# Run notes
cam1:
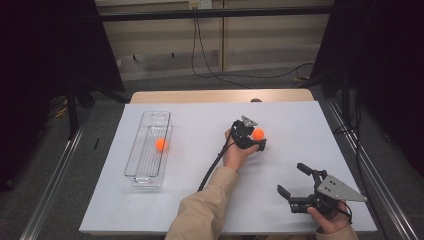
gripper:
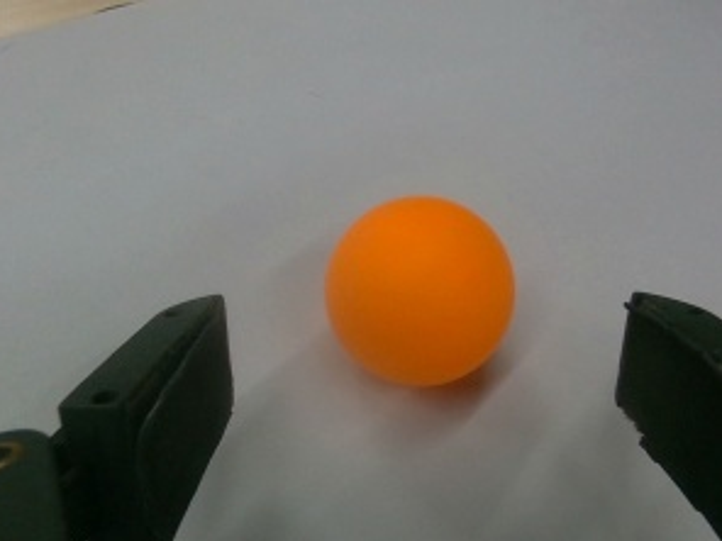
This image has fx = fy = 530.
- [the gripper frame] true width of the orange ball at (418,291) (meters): 0.037
